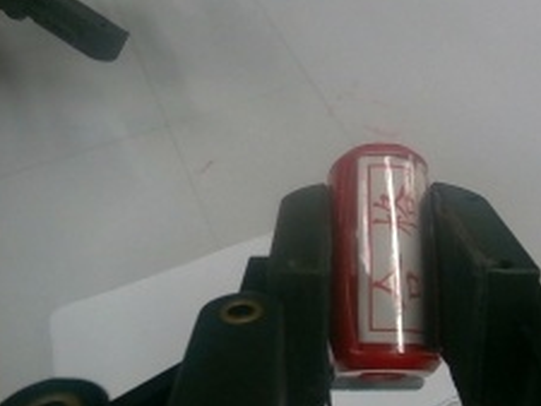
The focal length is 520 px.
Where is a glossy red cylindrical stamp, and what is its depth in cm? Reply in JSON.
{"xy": [378, 181], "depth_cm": 9.7}
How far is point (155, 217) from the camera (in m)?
0.264
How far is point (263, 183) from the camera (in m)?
0.280
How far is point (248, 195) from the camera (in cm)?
27.5
